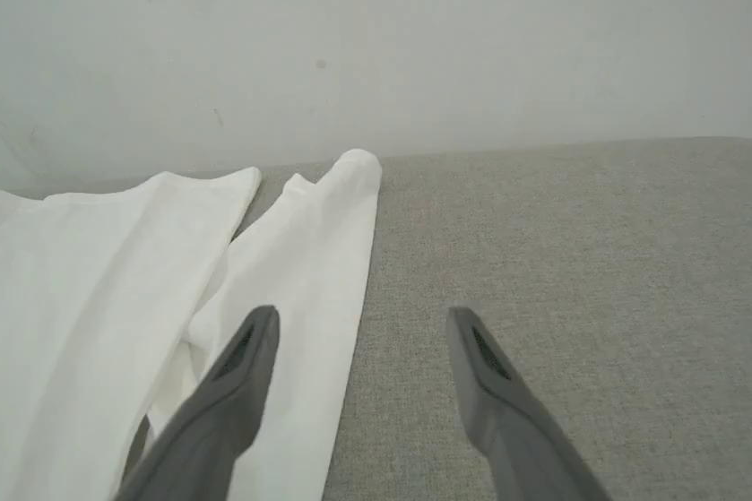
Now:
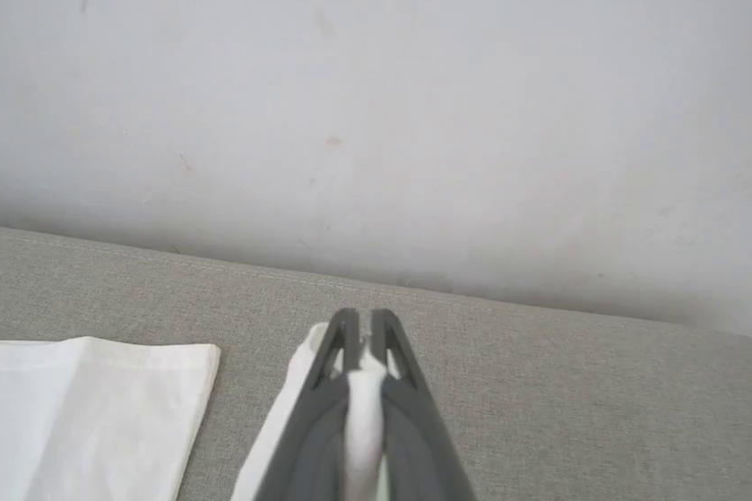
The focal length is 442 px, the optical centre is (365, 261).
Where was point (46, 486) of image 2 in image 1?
[143, 236]
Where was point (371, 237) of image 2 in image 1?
[373, 150]
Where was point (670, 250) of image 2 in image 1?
[609, 91]
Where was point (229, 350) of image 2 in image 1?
[268, 176]
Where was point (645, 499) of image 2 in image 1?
[620, 182]
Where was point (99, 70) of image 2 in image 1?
[160, 33]
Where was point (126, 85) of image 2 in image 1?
[179, 42]
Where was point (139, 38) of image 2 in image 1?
out of view
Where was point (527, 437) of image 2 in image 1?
[512, 170]
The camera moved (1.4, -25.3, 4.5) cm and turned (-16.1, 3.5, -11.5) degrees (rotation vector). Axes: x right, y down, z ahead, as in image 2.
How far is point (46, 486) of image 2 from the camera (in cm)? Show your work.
Same point in image 1: (143, 236)
Lens distortion: too large to triangulate
Depth ≈ 23.1 cm
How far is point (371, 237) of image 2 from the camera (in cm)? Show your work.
Same point in image 1: (373, 150)
Lens distortion: small
Corrected for the turn = (373, 150) rotated by (16.1, -3.5, 11.5) degrees = (383, 6)
Parallax in y = 6 - 237 = -231 px
Pixels from centre = 6 - 261 = -255 px
Depth = (focal length * move down - pixels from centre * move ahead) / parallax = (442 * (-25.3) - (-255) * 4.5) / (-231) = (-11182.6 - (-1147.5)) / (-231) = -10035.1 / (-231) = 43.4 cm
